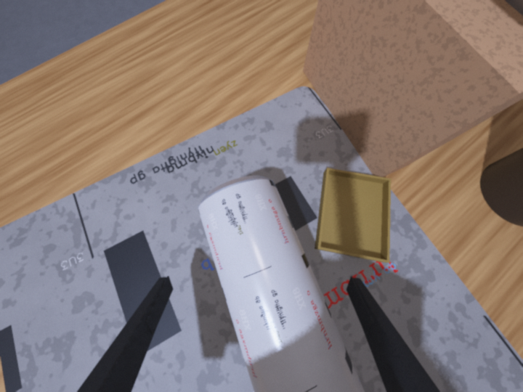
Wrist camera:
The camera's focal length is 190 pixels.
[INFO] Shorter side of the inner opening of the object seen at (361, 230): 47 millimeters
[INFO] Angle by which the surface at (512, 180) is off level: 83 degrees
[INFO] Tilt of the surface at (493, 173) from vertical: 8 degrees
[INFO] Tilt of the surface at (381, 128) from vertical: 0 degrees
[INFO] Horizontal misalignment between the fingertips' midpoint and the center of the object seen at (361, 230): 85 millimeters
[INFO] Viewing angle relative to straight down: 15 degrees
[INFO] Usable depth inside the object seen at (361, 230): 8 millimeters
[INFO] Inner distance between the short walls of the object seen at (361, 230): 61 millimeters
